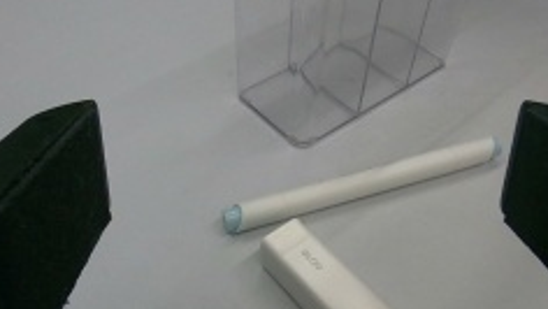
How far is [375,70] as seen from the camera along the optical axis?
0.267 metres

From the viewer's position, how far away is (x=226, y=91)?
302mm

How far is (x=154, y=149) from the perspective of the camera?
26.7 centimetres

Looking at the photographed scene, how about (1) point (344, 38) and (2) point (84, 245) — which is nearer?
(2) point (84, 245)

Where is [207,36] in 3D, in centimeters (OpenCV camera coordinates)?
(-4.5, -8.1, 34.3)

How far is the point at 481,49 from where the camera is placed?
338mm

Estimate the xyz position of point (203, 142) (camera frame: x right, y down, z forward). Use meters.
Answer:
(-0.038, -0.006, 0.272)

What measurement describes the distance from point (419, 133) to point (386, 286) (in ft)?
0.329

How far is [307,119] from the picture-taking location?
0.847ft

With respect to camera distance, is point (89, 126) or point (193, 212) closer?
point (89, 126)

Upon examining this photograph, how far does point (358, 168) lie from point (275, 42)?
7.7cm

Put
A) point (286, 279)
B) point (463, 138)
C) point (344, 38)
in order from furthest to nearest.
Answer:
point (463, 138) → point (344, 38) → point (286, 279)

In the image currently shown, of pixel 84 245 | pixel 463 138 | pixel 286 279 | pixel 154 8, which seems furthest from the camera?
pixel 154 8

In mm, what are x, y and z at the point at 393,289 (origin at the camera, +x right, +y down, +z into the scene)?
(50, 57, 214)

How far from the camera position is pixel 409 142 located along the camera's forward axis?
27.5cm

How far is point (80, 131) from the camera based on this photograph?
0.088 metres

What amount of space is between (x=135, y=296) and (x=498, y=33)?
0.964ft

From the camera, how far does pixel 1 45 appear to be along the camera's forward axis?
331 millimetres

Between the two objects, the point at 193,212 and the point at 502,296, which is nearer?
the point at 502,296

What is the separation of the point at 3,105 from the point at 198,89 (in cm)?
11.3

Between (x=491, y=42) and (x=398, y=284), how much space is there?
0.678 feet

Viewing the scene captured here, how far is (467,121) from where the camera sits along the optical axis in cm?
28.8

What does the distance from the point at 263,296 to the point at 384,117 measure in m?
0.131
